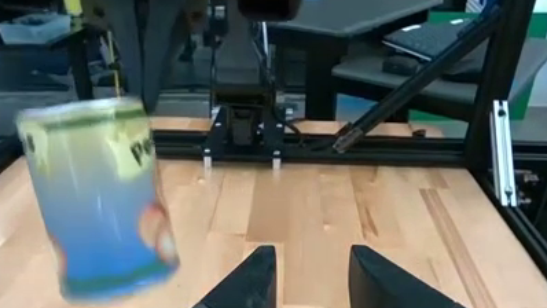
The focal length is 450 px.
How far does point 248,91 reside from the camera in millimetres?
645

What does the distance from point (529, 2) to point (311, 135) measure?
356 millimetres

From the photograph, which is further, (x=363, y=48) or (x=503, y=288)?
(x=363, y=48)

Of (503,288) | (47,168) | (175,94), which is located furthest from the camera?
(175,94)

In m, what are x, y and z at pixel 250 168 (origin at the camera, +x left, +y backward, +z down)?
(0.036, -0.691, 0.023)

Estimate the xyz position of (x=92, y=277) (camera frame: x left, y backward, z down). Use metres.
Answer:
(0.091, -0.219, 0.062)

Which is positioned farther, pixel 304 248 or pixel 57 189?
pixel 304 248

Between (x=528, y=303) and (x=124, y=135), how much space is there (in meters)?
0.43

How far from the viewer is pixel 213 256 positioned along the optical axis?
49.7 centimetres

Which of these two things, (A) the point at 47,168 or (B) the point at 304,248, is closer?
(A) the point at 47,168

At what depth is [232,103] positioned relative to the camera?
26.39 inches

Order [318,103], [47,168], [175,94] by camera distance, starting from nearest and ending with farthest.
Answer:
[47,168], [318,103], [175,94]

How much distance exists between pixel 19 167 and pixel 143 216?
21.84 inches

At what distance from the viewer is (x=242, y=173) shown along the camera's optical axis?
0.67 meters

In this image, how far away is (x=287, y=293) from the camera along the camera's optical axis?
0.44 meters

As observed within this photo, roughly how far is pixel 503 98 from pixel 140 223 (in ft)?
1.93

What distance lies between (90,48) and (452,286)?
2.35 m

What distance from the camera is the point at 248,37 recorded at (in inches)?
24.43

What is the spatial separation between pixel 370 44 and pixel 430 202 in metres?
0.56

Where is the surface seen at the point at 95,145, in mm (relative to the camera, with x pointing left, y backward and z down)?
(86, -213, -4)

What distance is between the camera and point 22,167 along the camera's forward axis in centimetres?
68.2

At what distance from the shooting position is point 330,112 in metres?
1.03

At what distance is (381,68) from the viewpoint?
37.65 inches
